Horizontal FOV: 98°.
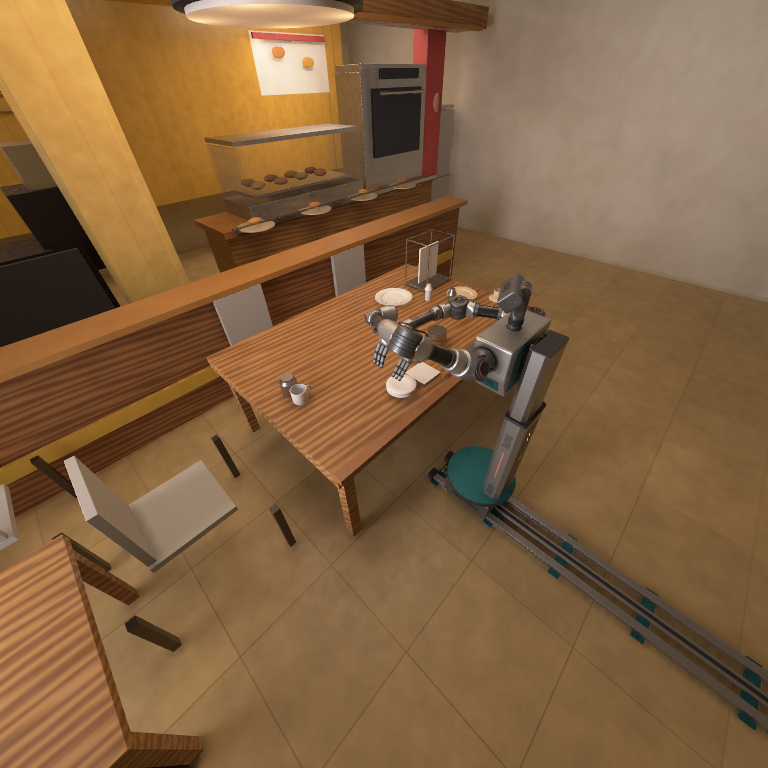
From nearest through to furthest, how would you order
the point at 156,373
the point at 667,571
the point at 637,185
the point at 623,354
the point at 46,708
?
the point at 46,708
the point at 667,571
the point at 156,373
the point at 623,354
the point at 637,185

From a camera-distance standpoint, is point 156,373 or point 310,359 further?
point 156,373

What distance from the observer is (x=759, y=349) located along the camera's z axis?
11.326 feet

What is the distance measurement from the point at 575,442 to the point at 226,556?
2632 millimetres

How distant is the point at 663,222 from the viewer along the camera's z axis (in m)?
4.444

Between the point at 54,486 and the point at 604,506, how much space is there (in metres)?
3.841

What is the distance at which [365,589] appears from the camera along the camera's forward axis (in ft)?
6.259

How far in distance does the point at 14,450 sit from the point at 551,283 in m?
5.660

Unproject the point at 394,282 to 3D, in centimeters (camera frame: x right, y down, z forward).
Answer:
(9.7, -93.9, 307.2)

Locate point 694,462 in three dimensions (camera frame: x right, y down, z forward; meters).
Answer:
(2.312, 0.584, 2.473)

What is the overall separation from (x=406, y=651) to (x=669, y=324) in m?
4.350

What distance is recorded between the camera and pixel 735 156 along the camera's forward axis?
3750 mm

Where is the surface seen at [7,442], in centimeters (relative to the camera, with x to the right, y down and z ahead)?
(-234.3, 36.4, 206.7)

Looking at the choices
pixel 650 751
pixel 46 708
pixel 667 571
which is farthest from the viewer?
pixel 667 571

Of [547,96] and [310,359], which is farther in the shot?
[547,96]

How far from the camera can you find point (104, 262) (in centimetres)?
287.9

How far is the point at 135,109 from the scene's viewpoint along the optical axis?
4.058 m

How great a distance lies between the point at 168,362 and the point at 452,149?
19.514 ft

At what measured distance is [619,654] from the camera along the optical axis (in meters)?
1.666

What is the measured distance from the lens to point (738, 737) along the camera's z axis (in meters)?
1.449

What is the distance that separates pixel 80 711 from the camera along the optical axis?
107.6 cm

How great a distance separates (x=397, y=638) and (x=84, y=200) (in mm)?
3466

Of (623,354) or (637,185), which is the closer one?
(623,354)
